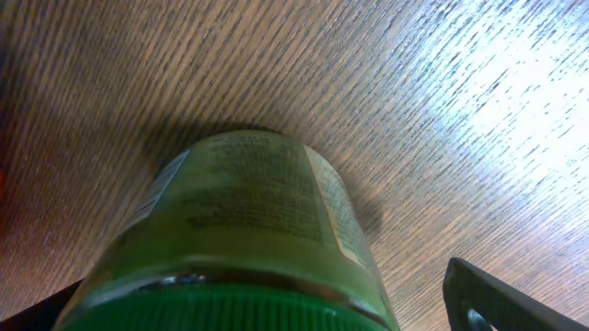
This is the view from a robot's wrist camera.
How far away does the spot at pixel column 504, row 237 sit from the point where this was shot?
12.1 cm

Which one is closer up, the spot at pixel column 218, row 30 or the spot at pixel column 132, row 188?
the spot at pixel column 218, row 30

How far into the scene is the spot at pixel column 437, row 66, counting from the camera?
8.9 cm

What distance is the spot at pixel column 558, row 99 from the camera at?
9.5 cm

What's the 3D distance the spot at pixel column 218, row 30 to the spot at pixel column 558, row 99?
10.8 cm

